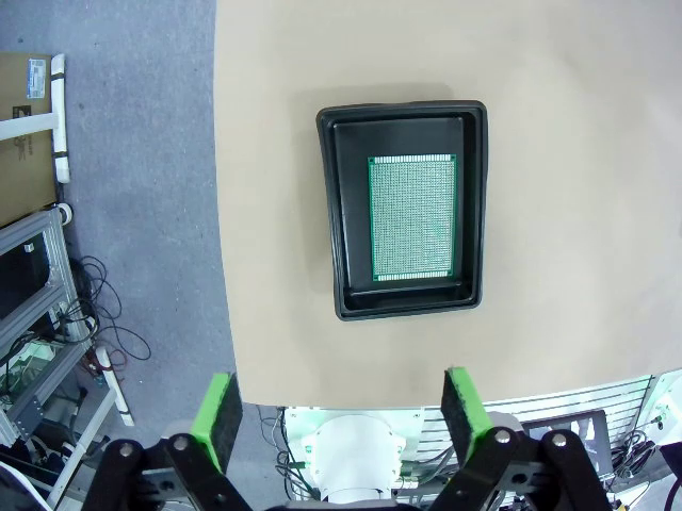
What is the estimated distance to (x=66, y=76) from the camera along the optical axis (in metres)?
1.037

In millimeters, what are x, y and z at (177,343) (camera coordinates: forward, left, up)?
(1492, 691, -351)

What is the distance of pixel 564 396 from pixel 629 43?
623 mm

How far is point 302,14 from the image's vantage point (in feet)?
0.918

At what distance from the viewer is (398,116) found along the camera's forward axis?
0.303 metres

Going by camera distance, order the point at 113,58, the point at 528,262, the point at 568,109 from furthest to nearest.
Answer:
the point at 113,58
the point at 528,262
the point at 568,109

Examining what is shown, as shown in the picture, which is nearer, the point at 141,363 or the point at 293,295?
the point at 293,295

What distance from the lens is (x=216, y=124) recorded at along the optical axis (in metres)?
0.317

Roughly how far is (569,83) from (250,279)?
37.3 cm

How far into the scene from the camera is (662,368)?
44.3 cm

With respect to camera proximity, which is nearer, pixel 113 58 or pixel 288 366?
pixel 288 366

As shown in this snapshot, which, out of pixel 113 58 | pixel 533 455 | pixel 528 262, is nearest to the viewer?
pixel 533 455

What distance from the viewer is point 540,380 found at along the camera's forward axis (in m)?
0.434

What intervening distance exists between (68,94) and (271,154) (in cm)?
130.8

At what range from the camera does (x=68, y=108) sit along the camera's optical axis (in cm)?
108.8

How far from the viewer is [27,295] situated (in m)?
1.036

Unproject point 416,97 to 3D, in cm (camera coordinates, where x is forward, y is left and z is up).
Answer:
(30.9, -6.5, 14.1)

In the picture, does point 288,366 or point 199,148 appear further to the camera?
point 199,148

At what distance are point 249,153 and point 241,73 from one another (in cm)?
7.3

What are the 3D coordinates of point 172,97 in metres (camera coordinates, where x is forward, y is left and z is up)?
(1.104, 0.559, 0.537)

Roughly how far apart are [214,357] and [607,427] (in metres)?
1.421

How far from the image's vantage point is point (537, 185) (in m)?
0.338

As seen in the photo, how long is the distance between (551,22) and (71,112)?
1.488 metres
